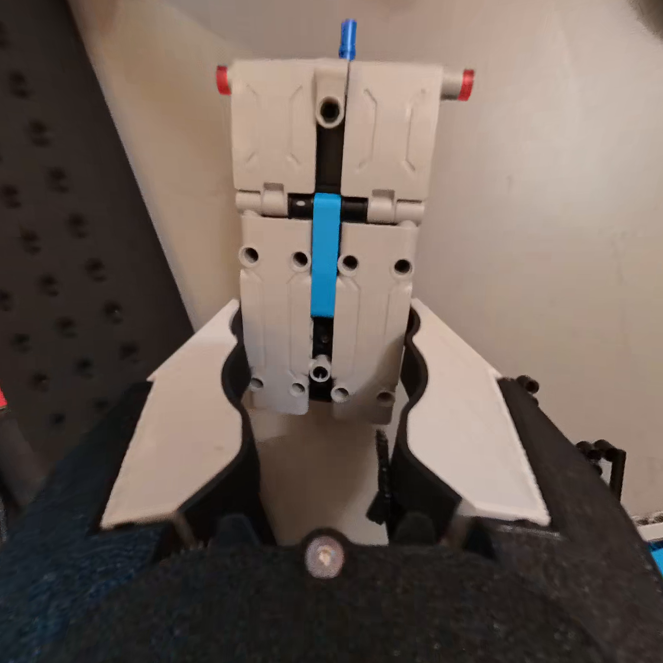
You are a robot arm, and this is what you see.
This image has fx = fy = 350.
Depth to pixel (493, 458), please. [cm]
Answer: 7.0 centimetres
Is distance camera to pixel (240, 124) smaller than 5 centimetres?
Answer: No
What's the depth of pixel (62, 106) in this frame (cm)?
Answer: 15.7 centimetres
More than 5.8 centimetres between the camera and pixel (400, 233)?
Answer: Yes
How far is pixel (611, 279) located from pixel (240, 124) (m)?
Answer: 0.167 metres
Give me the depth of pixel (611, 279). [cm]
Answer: 15.9 centimetres
